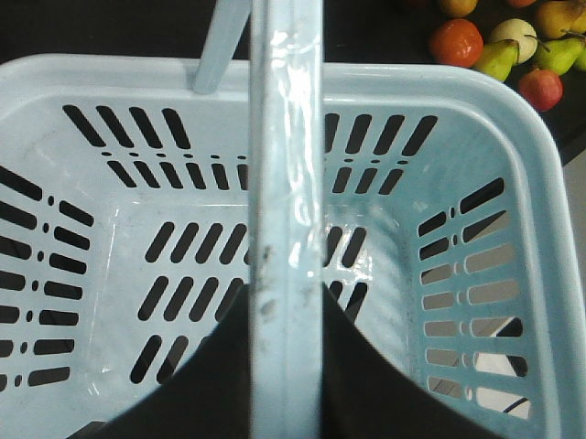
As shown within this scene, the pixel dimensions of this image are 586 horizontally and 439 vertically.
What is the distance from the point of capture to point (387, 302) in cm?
31.6

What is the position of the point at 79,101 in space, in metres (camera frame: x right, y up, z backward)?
(-0.099, 0.049, -0.223)

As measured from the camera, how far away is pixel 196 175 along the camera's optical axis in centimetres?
31.0

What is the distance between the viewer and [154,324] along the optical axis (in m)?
0.314

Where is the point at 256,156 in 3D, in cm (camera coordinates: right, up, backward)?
(-0.5, 0.9, -9.1)

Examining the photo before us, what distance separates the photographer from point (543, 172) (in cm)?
19.3

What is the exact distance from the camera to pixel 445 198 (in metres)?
0.271

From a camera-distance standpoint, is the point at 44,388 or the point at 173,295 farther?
the point at 173,295

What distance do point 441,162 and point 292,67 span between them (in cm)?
18.1

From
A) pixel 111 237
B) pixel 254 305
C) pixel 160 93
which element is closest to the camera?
pixel 254 305

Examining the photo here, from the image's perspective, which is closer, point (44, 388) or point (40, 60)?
point (40, 60)

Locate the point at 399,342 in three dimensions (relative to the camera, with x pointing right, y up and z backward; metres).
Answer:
(0.080, -0.096, -0.309)

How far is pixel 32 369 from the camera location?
0.253 meters

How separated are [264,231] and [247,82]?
0.141 m

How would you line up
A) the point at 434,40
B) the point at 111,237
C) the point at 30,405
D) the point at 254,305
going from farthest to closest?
the point at 434,40 > the point at 111,237 > the point at 30,405 > the point at 254,305

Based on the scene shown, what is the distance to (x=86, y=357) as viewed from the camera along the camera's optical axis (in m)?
0.305

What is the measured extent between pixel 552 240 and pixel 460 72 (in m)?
0.083

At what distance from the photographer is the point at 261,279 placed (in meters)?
0.083

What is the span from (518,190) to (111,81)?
0.192 m

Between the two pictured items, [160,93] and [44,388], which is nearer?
[160,93]

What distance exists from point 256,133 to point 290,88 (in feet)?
0.037

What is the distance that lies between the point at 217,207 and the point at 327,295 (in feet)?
0.817

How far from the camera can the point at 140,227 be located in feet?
1.094
